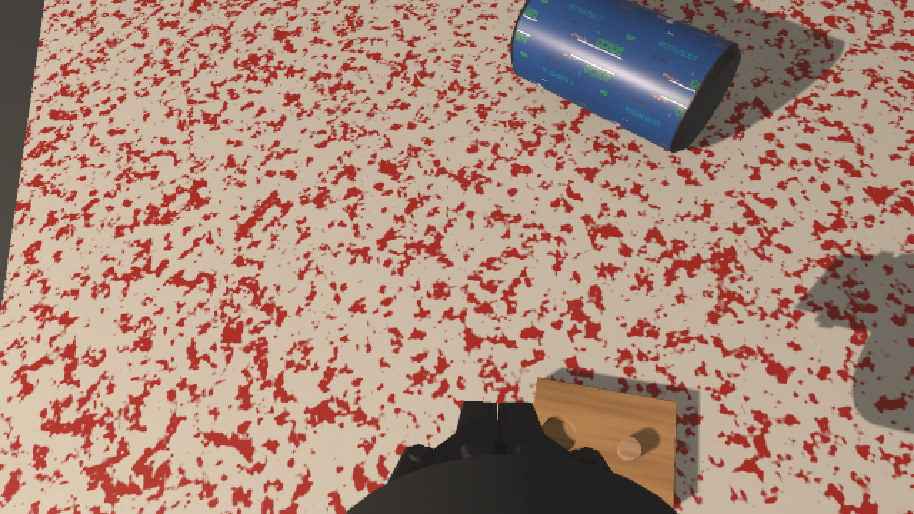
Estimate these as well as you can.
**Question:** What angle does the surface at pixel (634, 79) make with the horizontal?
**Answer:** 52 deg

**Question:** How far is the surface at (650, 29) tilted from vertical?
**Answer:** 88 deg

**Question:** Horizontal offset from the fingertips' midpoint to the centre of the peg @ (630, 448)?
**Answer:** 2 inches

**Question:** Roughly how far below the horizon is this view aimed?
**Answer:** 62 deg

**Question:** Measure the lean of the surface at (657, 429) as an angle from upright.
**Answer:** 90 deg

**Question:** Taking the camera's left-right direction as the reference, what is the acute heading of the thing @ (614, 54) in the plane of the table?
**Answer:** 40 deg

